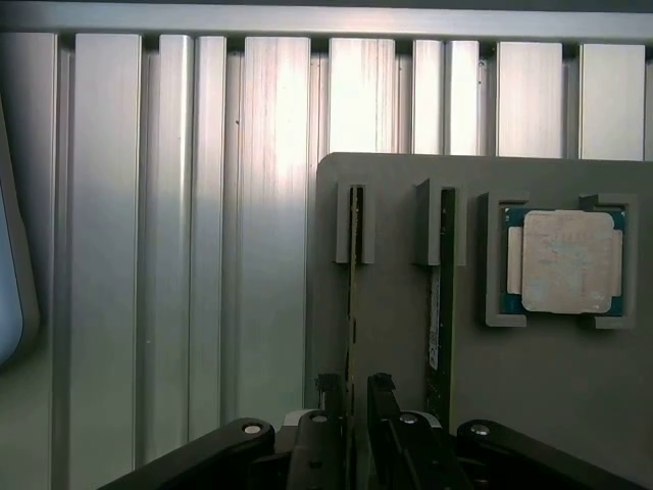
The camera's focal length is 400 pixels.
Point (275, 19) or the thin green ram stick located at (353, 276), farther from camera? point (275, 19)
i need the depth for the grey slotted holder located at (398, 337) 0.180 m
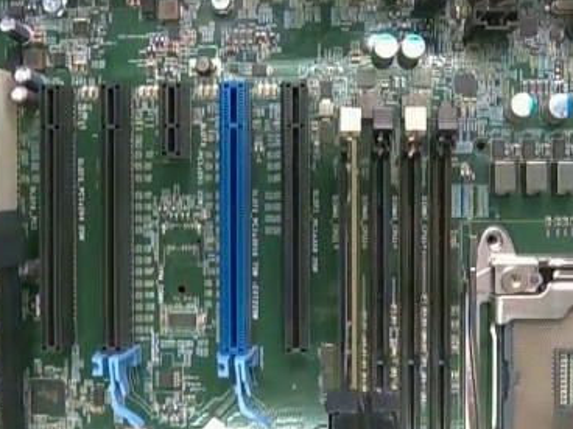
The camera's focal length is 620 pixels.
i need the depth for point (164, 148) 0.206 m
